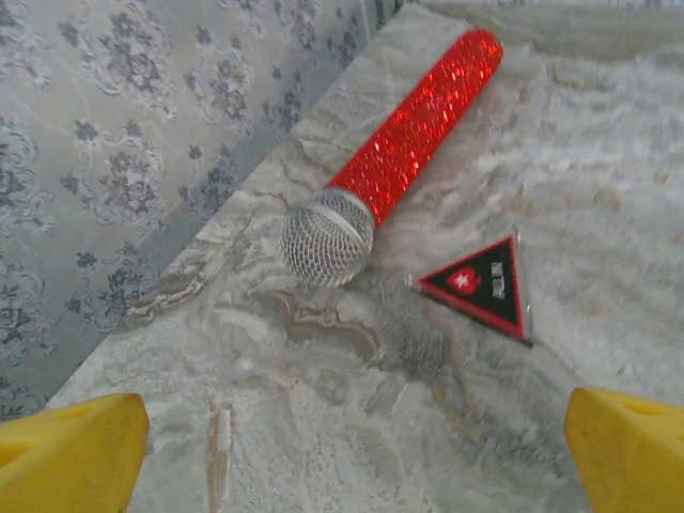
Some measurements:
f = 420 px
How far away from the viewer does the glittery red microphone at (395, 150) sit, in m? Number only. 0.247
I'm trying to figure out if the surface at (127, 459) or the surface at (223, 426) is closer to the camera. Which? surface at (127, 459)
Say which is more distant from the camera: the surface at (355, 434) or the surface at (316, 32). surface at (316, 32)
need distance the surface at (316, 32) to the glittery red microphone at (395, 150)
In m, please. Number only. 0.245
